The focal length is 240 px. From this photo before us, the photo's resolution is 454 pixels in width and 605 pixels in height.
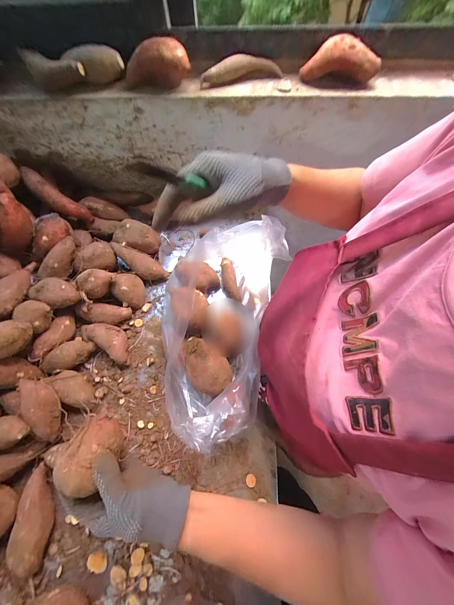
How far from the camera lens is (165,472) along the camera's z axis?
414 millimetres

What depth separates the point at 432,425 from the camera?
0.145 metres

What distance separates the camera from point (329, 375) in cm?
22.5

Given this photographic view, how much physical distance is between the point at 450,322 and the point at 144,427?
0.467 m

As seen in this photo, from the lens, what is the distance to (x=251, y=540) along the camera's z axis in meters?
0.253

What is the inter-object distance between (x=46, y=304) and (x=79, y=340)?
0.096 m

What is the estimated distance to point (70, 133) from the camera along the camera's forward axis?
489 millimetres

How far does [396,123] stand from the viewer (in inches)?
18.79

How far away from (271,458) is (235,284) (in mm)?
326

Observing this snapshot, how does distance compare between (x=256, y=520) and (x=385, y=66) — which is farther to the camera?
(x=385, y=66)

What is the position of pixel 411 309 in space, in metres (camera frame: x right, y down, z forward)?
(0.128, 0.005, 0.168)

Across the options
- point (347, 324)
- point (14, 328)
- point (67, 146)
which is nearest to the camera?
point (347, 324)

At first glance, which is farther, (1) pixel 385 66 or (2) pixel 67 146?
(2) pixel 67 146

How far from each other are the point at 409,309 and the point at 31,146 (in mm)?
720

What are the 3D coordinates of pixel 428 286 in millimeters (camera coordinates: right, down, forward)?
(135, -11, 162)

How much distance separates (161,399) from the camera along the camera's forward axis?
0.464 meters

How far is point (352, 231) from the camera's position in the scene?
27.4cm

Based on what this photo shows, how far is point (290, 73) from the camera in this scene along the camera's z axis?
0.452m

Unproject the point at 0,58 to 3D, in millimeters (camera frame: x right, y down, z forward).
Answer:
(-391, -422, 419)

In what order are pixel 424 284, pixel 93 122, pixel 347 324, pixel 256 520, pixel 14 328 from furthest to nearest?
pixel 93 122, pixel 14 328, pixel 256 520, pixel 347 324, pixel 424 284

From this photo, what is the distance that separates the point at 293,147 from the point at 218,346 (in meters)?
0.444

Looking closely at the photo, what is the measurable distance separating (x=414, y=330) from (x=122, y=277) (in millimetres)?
489

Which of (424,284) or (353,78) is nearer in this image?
(424,284)
